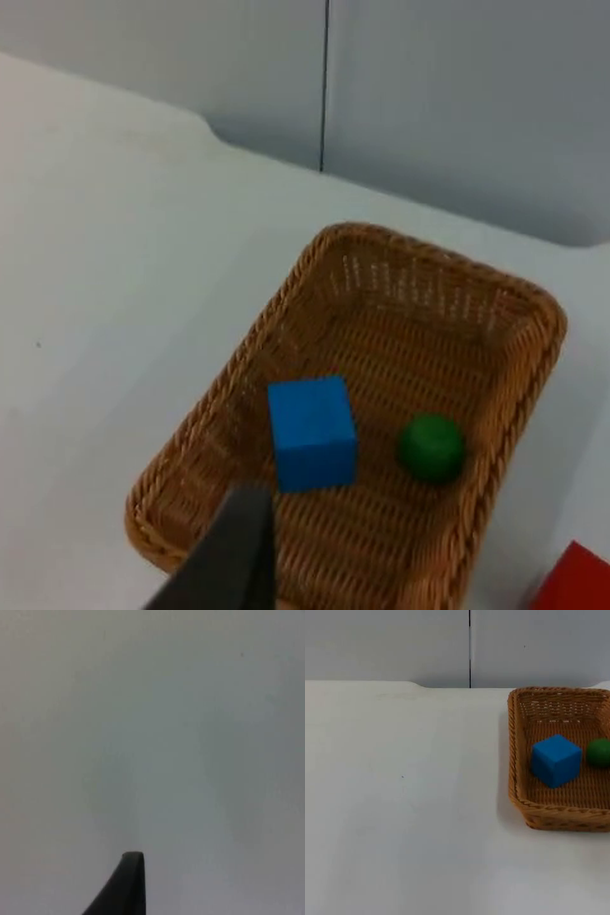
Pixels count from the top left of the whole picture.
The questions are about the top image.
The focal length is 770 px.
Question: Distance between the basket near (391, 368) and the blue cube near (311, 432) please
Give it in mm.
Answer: 123 millimetres

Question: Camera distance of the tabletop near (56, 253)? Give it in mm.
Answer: 653 millimetres

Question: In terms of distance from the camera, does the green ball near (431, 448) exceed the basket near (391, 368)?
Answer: no

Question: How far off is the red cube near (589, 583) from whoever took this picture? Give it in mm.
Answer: 429 millimetres

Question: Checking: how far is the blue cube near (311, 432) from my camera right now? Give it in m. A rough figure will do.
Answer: 0.46 metres

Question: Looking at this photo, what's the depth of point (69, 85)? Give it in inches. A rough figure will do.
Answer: 32 inches

